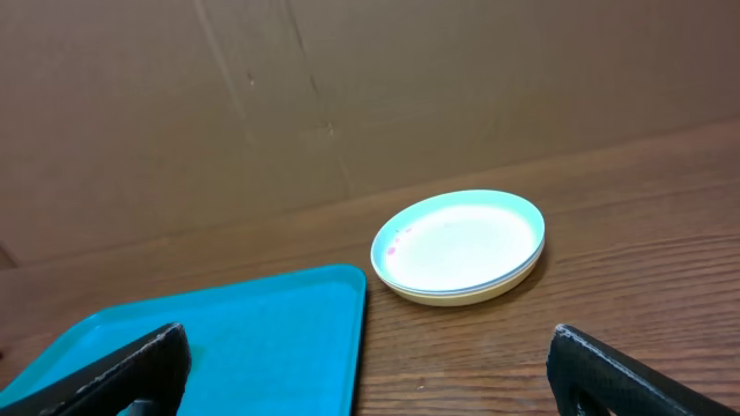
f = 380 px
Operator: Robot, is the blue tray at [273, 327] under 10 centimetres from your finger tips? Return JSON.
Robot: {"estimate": false}
